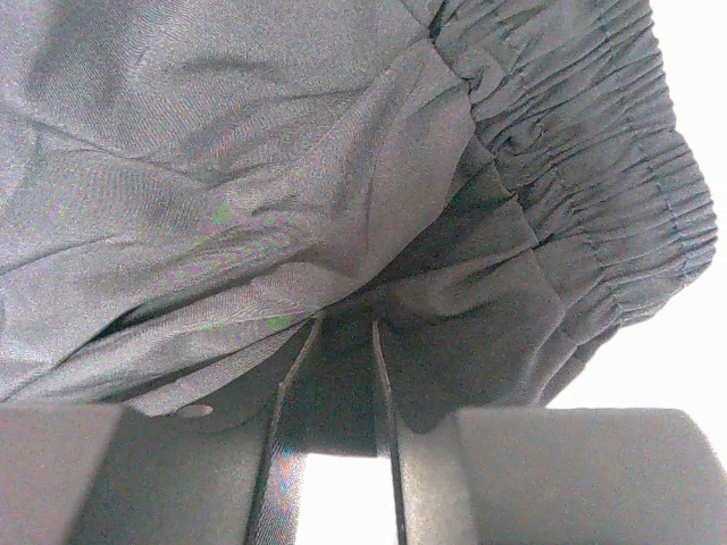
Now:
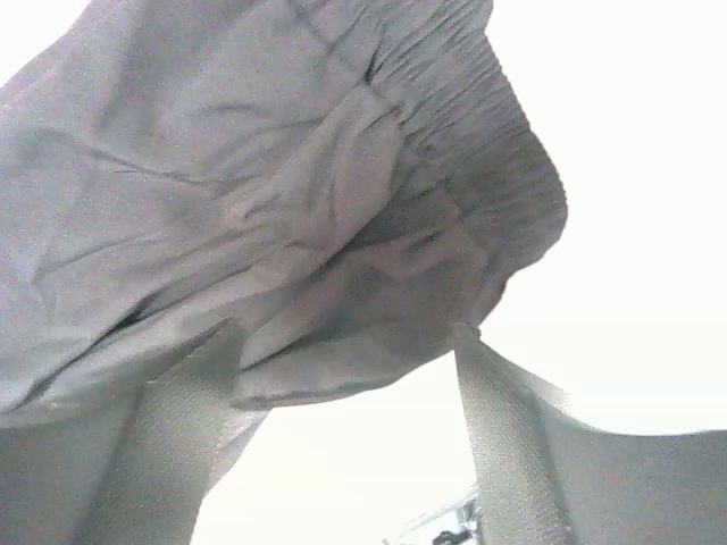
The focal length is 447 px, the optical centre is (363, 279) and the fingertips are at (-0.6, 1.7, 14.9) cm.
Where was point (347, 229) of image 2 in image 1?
[384, 247]
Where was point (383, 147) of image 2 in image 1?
[444, 135]
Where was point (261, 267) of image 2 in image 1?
[267, 287]
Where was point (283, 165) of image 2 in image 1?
[303, 153]
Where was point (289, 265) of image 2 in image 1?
[304, 288]
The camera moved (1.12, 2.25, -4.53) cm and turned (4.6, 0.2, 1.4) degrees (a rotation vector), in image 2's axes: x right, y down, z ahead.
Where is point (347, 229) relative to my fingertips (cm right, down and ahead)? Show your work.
In image 1: (384, 247)
Lens distortion: small
With the camera's turn undone = (384, 247) rotated by (-4.6, -0.2, -1.4) degrees = (382, 282)
Shift in y = 282 - 229 = 53 px
Pixels from centre = 282 - 279 = 3 px
Depth = (focal length * move down - pixels from centre * move ahead) / shift = (447 * 2.25 - 3 * (-4.53)) / 53 = (1005.75 - (-13.59)) / 53 = 1019.34 / 53 = 19.2 cm
Right of the camera = (x - centre x) * depth / focal length = (347 - 363) * 19.2 / 447 = -0.7 cm
Down from the camera = (y - centre y) * depth / focal length = (229 - 279) * 19.2 / 447 = -2.1 cm
Offset = (right, down, depth) - fingertips = (-0.7, -2.1, 19.2) - (-0.6, 1.7, 14.9) = (-0.1, -3.8, 4.3) cm
Between the fingers? no
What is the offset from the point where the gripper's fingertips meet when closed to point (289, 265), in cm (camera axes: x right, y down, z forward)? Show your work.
In image 1: (304, 288)
Lens distortion: small
With the camera's turn undone = (304, 288) rotated by (-4.6, -0.2, -1.4) degrees = (303, 326)
Shift in y = 326 - 265 = 61 px
Pixels from centre = 326 - 279 = 47 px
Depth = (focal length * move down - pixels from centre * move ahead) / shift = (447 * 2.25 - 47 * (-4.53)) / 61 = (1005.75 - (-212.91)) / 61 = 1218.66 / 61 = 20.0 cm
Right of the camera = (x - centre x) * depth / focal length = (289 - 363) * 20.0 / 447 = -3.3 cm
Down from the camera = (y - centre y) * depth / focal length = (265 - 279) * 20.0 / 447 = -0.6 cm
Offset = (right, down, depth) - fingertips = (-3.3, -0.6, 20.0) - (-0.6, 1.7, 14.9) = (-2.7, -2.3, 5.1) cm
Between the fingers? no
